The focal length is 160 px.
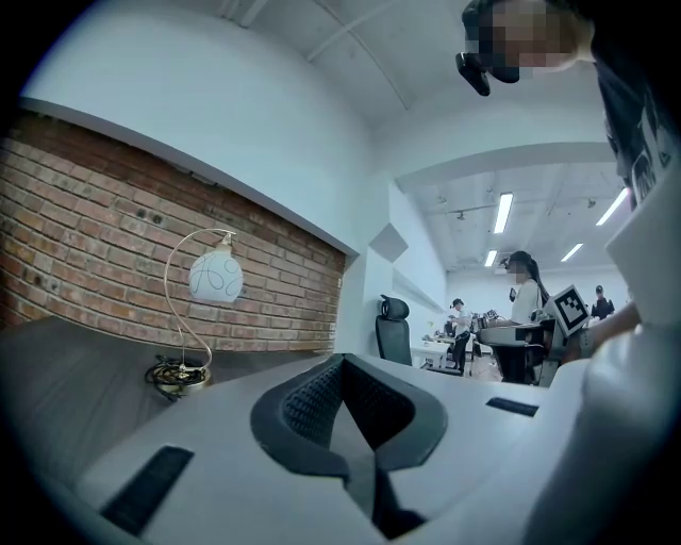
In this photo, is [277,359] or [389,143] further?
[389,143]

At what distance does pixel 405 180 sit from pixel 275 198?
1171 mm

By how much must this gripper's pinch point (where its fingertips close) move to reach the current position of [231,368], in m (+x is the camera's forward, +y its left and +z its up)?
(0.320, 0.376, -0.274)

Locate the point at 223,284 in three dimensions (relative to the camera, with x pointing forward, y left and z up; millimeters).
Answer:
(316, 264, -29)

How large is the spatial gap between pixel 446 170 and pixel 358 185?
758 mm

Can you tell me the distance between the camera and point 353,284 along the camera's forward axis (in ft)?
3.62

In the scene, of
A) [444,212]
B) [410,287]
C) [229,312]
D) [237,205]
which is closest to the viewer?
[229,312]

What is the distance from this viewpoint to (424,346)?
1.41 meters

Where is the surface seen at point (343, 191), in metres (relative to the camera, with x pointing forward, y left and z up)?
(1.048, -0.015, 0.564)

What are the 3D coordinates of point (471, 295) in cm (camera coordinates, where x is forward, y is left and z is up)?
(445.1, -435.3, -78.7)

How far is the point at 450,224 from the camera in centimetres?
316.2

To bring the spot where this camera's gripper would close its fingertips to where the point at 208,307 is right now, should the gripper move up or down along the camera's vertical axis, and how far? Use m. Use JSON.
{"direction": "down", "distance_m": 0.089}

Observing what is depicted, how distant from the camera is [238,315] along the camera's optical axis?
62.5cm

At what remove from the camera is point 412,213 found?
8.009 feet

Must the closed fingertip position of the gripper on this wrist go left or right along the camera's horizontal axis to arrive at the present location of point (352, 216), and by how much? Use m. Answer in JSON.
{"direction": "right", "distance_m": 0.076}

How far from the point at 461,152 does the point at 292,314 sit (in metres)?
1.67

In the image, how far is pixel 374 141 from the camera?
1587 mm

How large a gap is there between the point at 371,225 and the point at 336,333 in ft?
2.67

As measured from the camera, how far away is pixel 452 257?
458.3 centimetres

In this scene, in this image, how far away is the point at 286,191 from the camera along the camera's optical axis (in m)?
0.70

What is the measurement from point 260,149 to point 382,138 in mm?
1569

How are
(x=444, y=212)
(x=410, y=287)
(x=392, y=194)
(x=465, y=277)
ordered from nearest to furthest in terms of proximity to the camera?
(x=392, y=194)
(x=410, y=287)
(x=444, y=212)
(x=465, y=277)

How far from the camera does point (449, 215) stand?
9.492 feet

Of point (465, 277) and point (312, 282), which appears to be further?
point (465, 277)

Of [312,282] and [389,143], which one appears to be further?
[389,143]

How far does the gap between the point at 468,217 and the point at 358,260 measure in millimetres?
3287

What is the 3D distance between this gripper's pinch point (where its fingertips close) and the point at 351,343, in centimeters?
95.2
